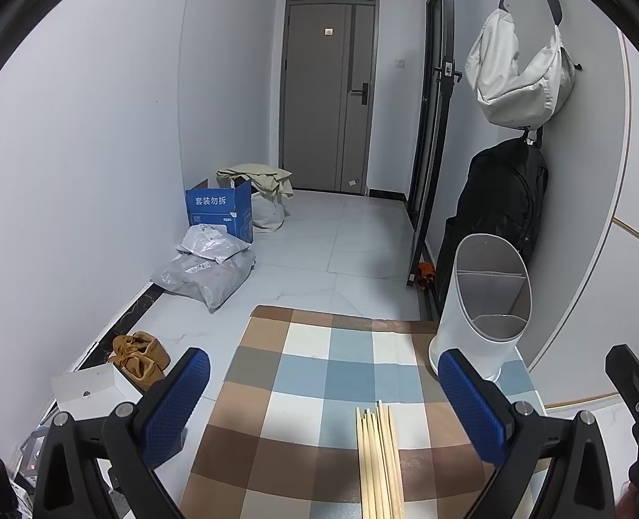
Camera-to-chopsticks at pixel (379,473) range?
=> It's about 182 mm away.
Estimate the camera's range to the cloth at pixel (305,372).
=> Somewhere near 292 mm.
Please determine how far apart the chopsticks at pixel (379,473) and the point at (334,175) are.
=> Just about 2338 mm.
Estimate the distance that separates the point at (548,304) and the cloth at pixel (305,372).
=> Roughly 457 mm in a straight line.
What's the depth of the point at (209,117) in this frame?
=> Estimated at 1216 mm.
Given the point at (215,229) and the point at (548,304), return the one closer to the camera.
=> That's the point at (548,304).
